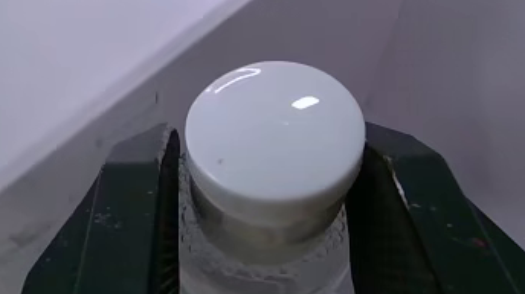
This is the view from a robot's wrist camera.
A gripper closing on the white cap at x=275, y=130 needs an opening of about 1.0 inches.
